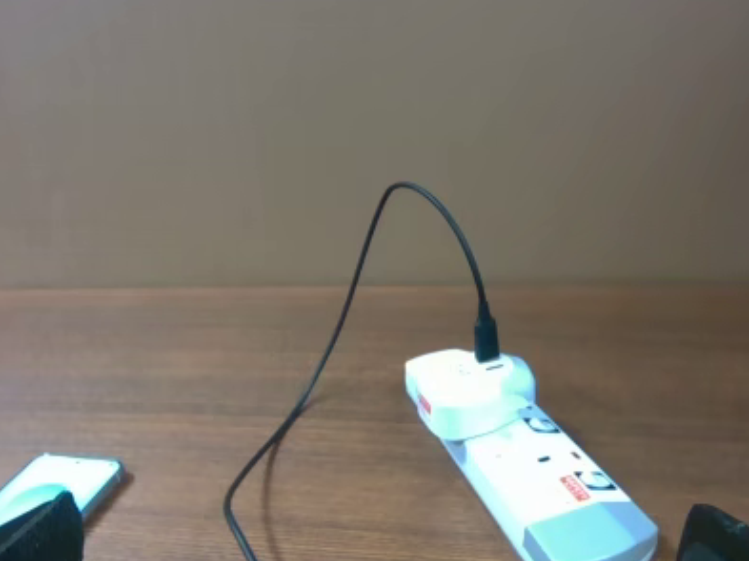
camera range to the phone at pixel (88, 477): 39 cm
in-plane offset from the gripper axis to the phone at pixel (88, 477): left by 19 cm, down by 19 cm
